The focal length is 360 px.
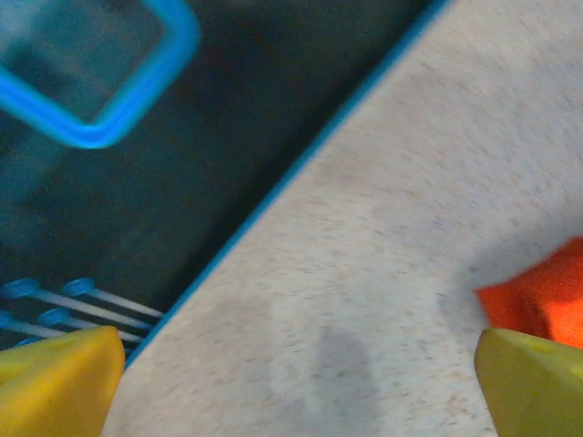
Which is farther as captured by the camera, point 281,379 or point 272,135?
point 272,135

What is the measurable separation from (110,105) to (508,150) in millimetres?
289

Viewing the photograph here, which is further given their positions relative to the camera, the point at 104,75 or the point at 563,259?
the point at 104,75

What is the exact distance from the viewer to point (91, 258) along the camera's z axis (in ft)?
1.03

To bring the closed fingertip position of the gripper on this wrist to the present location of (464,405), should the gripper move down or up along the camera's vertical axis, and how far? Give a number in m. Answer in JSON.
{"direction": "down", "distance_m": 0.069}

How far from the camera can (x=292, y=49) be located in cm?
31.5

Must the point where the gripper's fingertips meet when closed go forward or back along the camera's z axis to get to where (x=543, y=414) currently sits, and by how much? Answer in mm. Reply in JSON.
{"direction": "back", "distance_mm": 23}

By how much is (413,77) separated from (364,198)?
127 millimetres

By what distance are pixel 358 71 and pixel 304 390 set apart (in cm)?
30.0

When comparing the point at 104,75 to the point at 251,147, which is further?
the point at 251,147

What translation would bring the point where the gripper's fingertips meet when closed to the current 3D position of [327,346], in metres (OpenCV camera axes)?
(0.024, 0.058, 0.160)

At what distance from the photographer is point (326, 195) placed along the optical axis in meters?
0.32

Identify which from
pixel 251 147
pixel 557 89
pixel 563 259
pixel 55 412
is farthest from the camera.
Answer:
pixel 251 147

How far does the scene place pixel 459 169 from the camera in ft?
0.85

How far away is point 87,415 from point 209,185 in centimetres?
27.0

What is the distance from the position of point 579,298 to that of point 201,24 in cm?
28.8

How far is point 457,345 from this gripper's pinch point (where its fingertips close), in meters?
0.15

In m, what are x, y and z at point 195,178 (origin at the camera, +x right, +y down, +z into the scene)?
(-0.089, -0.036, 0.328)

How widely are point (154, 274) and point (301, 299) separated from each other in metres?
0.16

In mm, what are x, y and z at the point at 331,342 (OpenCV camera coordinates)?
(28, 89, 253)

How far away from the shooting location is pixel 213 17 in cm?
27.0

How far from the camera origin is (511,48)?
0.28 meters

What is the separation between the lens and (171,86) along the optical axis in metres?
0.28

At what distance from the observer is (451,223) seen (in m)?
0.24

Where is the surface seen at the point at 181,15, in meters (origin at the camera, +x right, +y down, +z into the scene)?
(-0.081, -0.149, 0.259)

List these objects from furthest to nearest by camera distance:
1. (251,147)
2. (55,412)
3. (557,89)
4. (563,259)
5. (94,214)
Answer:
1. (251,147)
2. (94,214)
3. (557,89)
4. (563,259)
5. (55,412)

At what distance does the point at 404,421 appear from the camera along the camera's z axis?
20.5cm
